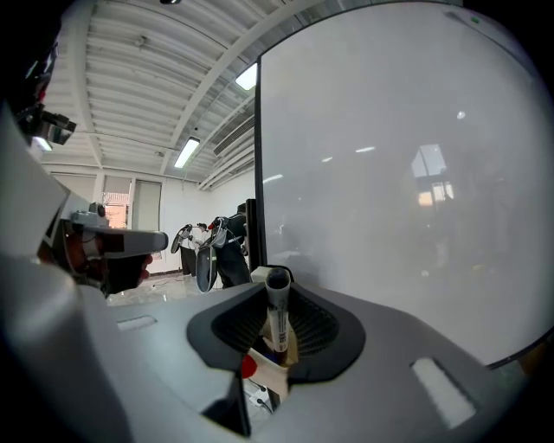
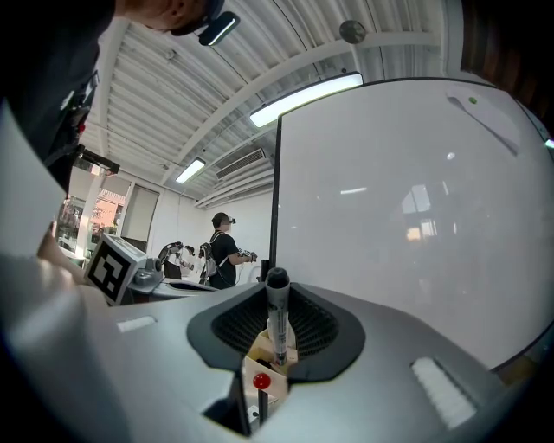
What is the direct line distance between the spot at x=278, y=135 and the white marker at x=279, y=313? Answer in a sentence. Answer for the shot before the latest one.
The estimated distance from the white marker at x=279, y=313 to the spot at x=278, y=135 is 10.9 inches.

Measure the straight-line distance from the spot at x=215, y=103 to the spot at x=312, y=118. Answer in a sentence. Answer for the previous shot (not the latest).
The distance from the spot at x=215, y=103 to the spot at x=312, y=118 is 89.1 inches.

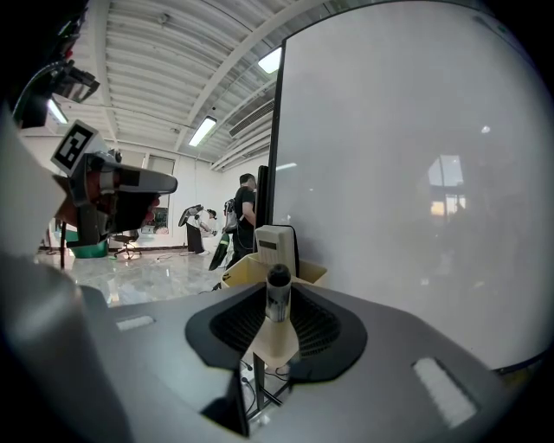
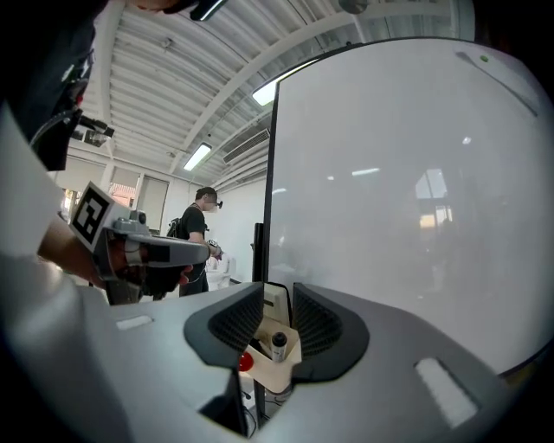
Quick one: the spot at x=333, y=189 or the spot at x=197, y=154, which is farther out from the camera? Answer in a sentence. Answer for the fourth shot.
Out of the spot at x=197, y=154 and the spot at x=333, y=189, the one further from the camera is the spot at x=197, y=154.

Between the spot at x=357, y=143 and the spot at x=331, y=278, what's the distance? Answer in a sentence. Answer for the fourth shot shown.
The spot at x=331, y=278 lies at a distance from the spot at x=357, y=143 of about 9.8 inches.

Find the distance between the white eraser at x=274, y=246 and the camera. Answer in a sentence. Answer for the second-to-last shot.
The camera is separated from the white eraser at x=274, y=246 by 6.4 inches.

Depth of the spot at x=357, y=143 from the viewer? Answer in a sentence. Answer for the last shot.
Measured from the camera, the spot at x=357, y=143 is 7.9 inches away.

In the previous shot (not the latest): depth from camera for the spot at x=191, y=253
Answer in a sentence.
The distance between the lens and the spot at x=191, y=253 is 131.9 inches.

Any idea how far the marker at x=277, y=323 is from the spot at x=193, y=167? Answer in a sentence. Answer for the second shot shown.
The segment joining the marker at x=277, y=323 and the spot at x=193, y=167 has a length of 114.9 inches.

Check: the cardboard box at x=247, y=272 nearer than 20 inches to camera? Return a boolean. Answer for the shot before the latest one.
true

